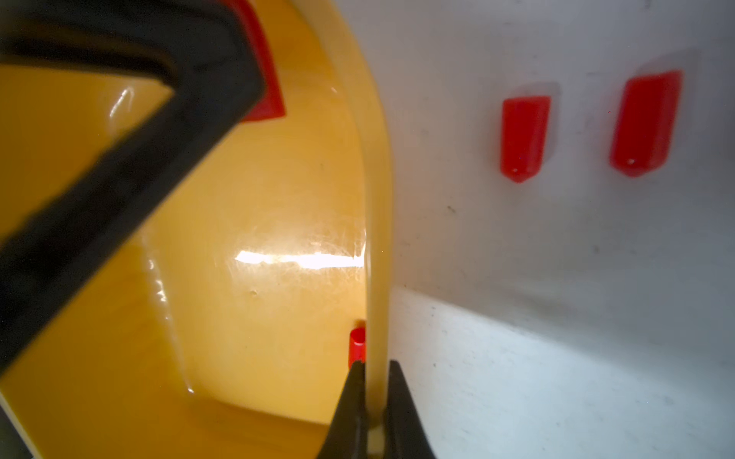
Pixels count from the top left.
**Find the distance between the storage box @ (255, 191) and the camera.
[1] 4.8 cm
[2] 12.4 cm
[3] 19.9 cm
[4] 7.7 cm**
2

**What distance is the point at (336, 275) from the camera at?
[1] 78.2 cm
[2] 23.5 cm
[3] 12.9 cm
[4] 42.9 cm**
3

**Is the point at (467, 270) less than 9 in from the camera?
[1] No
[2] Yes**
2

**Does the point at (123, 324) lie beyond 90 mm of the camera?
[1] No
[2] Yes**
2

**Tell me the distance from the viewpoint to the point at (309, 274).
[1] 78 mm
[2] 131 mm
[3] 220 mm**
2

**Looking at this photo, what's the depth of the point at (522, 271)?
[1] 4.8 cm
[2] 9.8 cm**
2

